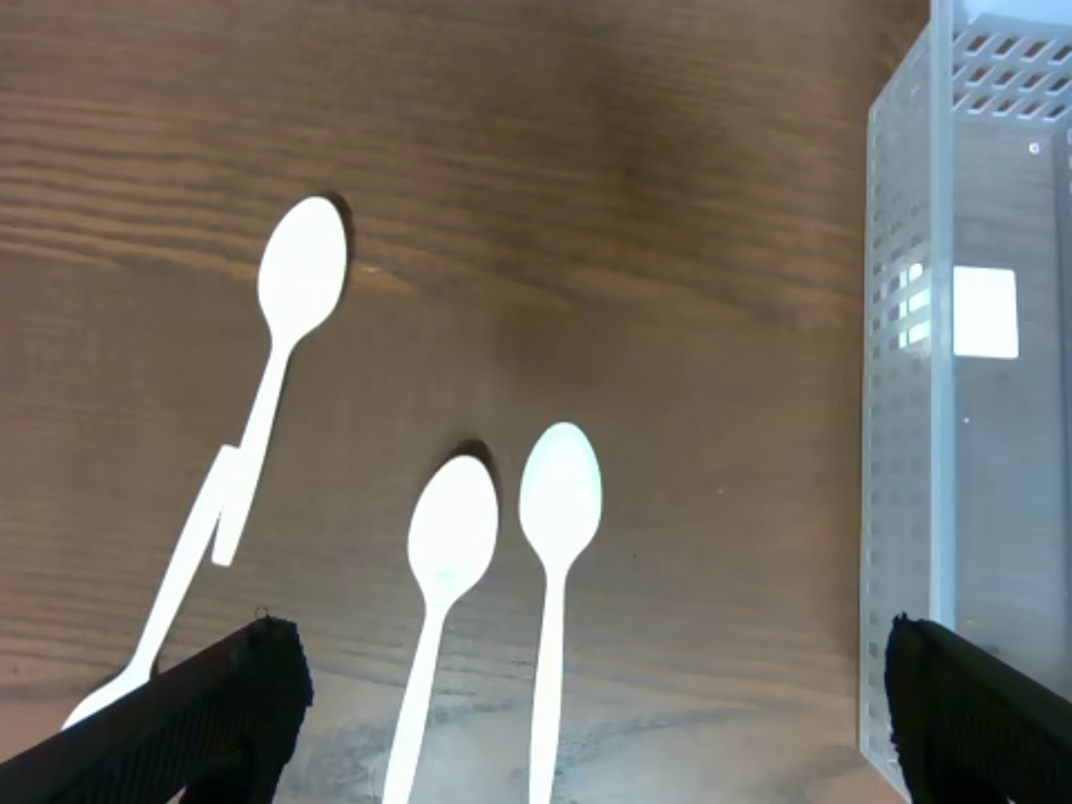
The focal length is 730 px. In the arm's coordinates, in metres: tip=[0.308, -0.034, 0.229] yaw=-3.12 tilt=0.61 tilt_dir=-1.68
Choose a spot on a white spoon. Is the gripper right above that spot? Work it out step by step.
White spoon: pixel (307, 253)
Going straight down, the gripper lands at: (535, 554)
Gap right in the picture ≈ -0.107 m
Gap up in the picture ≈ 0.134 m
Picture right, in the arm's axes = (cos(yaw), sin(yaw)) = (cos(-3.12), sin(-3.12)) = (-1.000, -0.022)
Picture up, in the arm's axes = (-sin(yaw), cos(yaw)) = (0.022, -1.000)
Move = gap right · picture right + gap up · picture up = -0.107 · (-1.000, -0.022) + 0.134 · (0.022, -1.000) = (0.110, -0.132) m
New position = tip + move = (0.308, -0.034) + (0.110, -0.132) = (0.418, -0.166) m
Distance to move = √(0.110² + (-0.132)²) = 0.172 m
Lined up (within 0.02 m)? 0.172 ≥ 0.02, so no
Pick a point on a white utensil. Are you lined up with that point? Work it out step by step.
White utensil: pixel (217, 483)
Going straight down, the gripper lands at: (535, 554)
Gap right in the picture ≈ -0.142 m
Gap up in the picture ≈ 0.029 m
Picture right, in the arm's axes = (cos(yaw), sin(yaw)) = (cos(-3.12), sin(-3.12)) = (-1.000, -0.022)
Picture up, in the arm's axes = (-sin(yaw), cos(yaw)) = (0.022, -1.000)
Move = gap right · picture right + gap up · picture up = -0.142 · (-1.000, -0.022) + 0.029 · (0.022, -1.000) = (0.143, -0.026) m
New position = tip + move = (0.308, -0.034) + (0.143, -0.026) = (0.451, -0.060) m
Distance to move = √(0.143² + (-0.026)²) = 0.145 m
Lined up (within 0.02 m)? 0.145 ≥ 0.02, so no
